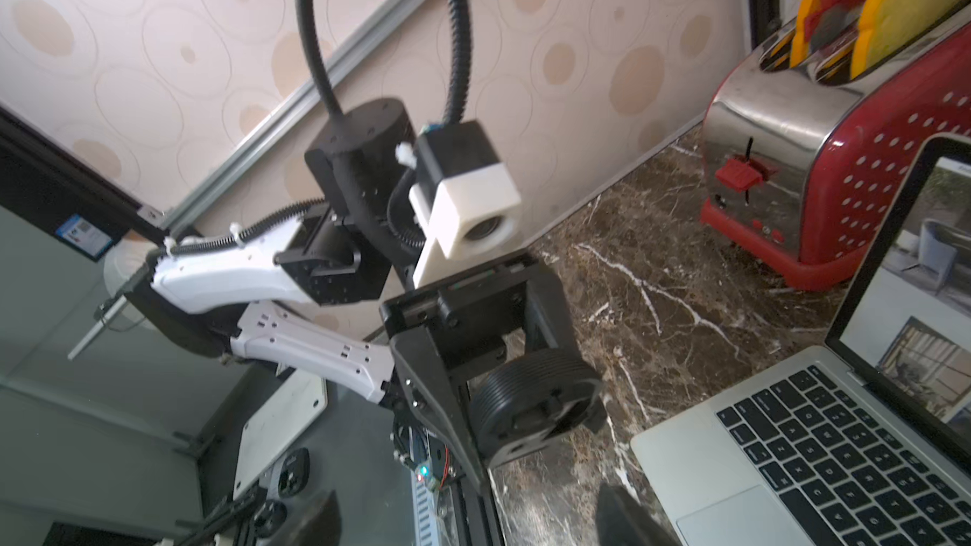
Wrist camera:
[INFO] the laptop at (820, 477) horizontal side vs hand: right
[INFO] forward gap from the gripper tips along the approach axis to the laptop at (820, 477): 158 millimetres
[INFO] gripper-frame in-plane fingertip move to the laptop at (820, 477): right: 306 millimetres and down: 181 millimetres
